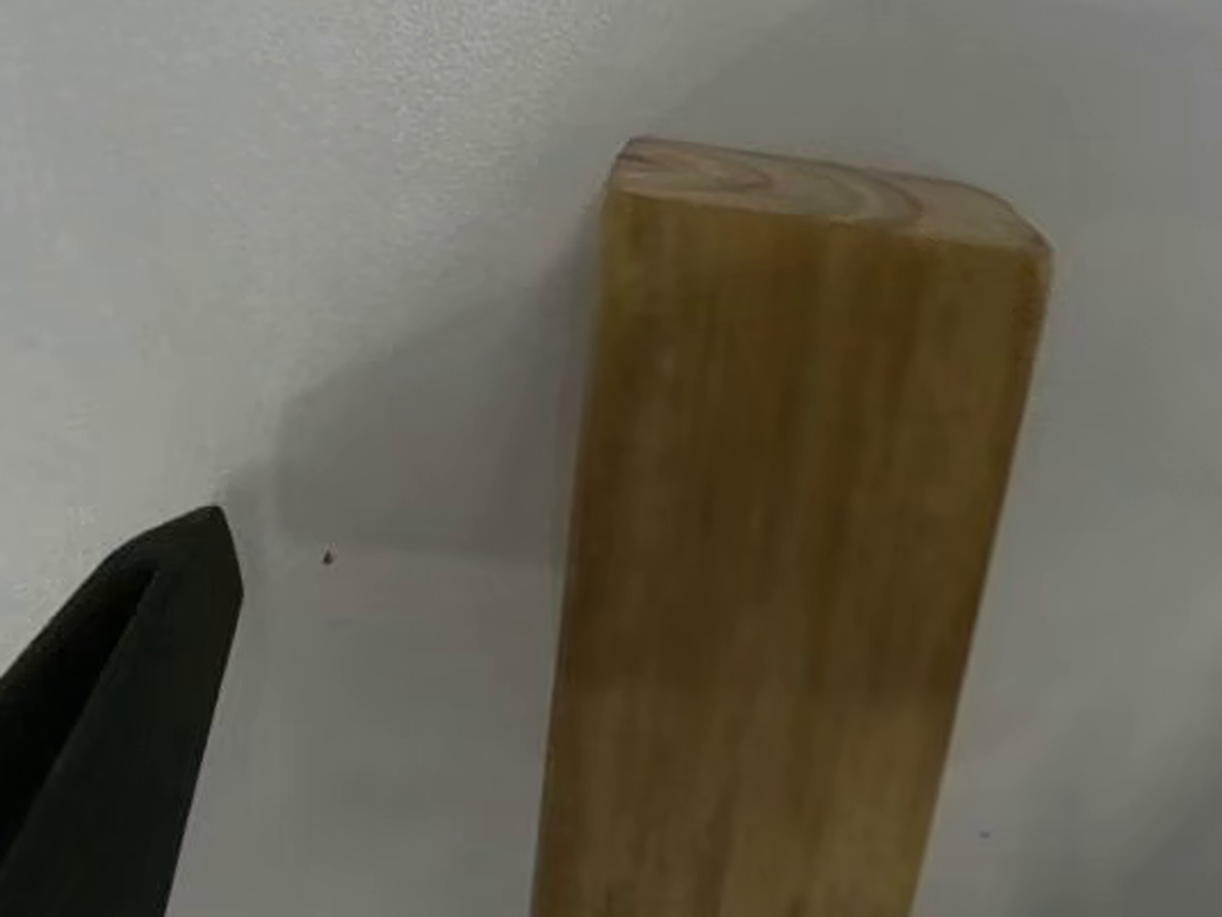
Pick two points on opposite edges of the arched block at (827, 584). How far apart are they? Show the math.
Physical span ≈ 2.9 cm
Edges: (569, 548), (980, 606)
Span in pixels = √((980 - 569)² + (606 - 548)²) = 415 px
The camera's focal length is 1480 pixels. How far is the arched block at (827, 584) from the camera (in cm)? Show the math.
Distance from the camera = focal length · physical span / span in pixels = 1480 · 2.9 / 415 = 10.3 cm
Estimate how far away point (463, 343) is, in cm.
12.4
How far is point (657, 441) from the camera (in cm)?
9.7
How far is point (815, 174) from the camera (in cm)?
11.1
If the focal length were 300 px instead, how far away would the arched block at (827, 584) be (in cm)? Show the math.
Distance from the camera = focal length · physical span / span in pixels = 300 · 2.9 / 415 = 2.1 cm
